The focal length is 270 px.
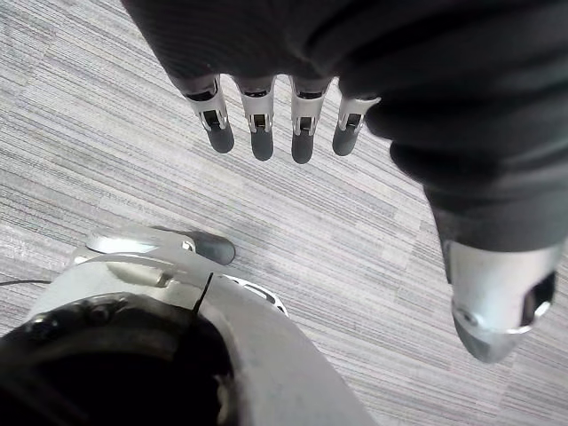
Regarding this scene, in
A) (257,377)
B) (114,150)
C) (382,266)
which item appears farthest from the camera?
(382,266)

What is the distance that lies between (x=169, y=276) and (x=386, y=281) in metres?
0.57

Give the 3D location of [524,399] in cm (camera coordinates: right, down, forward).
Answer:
(64.1, 49.4, 73.7)

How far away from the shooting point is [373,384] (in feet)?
2.07

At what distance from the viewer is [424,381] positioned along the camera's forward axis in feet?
2.17

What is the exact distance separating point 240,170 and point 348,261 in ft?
1.04

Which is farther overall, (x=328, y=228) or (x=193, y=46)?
(x=328, y=228)

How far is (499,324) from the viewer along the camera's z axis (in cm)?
8.3

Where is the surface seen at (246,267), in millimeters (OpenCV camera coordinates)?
(-98, 99, 572)

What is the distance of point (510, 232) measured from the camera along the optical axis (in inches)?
2.61

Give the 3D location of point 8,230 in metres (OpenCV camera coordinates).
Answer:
(-0.510, 0.017, 0.480)

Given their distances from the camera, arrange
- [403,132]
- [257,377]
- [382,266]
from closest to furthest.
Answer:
[403,132], [257,377], [382,266]

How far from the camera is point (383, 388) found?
636mm

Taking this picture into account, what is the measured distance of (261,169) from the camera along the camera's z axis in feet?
1.91

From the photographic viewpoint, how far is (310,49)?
66 mm

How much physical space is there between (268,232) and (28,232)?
0.44m

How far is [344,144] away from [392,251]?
0.54 metres

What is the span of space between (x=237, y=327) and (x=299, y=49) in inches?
4.67

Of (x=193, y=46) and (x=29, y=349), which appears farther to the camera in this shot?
(x=29, y=349)

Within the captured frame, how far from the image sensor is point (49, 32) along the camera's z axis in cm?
49.1

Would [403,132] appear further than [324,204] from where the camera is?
No

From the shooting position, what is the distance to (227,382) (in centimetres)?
10.8
